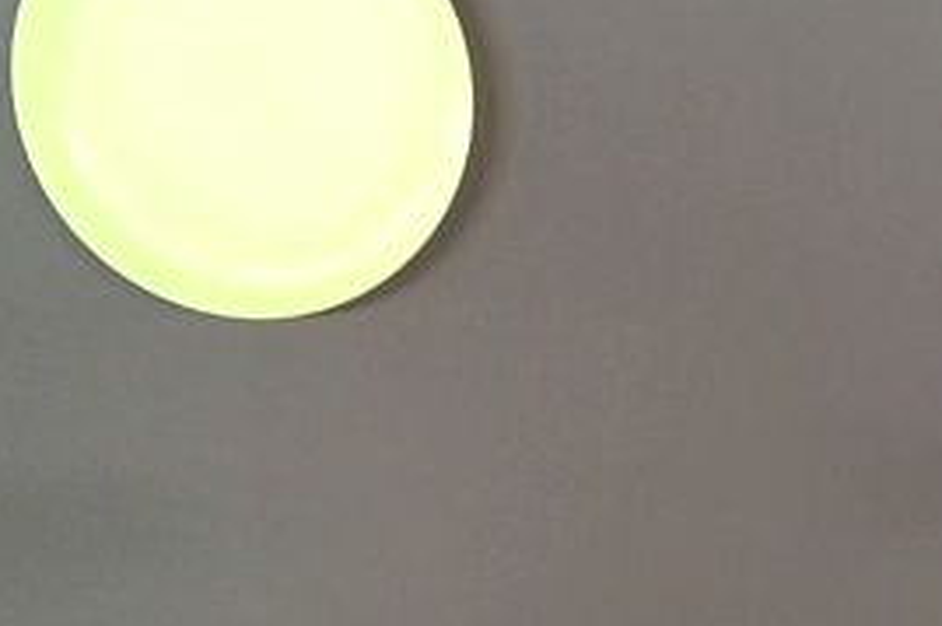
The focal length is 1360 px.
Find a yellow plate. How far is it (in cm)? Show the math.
Pixel: (239, 82)
Endpoints: (12, 87), (474, 87)
Span in the image = 474 - 12 = 462 px
Real span: about 18.7 cm
Depth = focal length * real span / span in the image = 1360 * 18.7 / 462 = 55.0 cm
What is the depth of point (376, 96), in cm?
55.9
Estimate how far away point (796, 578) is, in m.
0.622
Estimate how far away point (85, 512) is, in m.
0.611
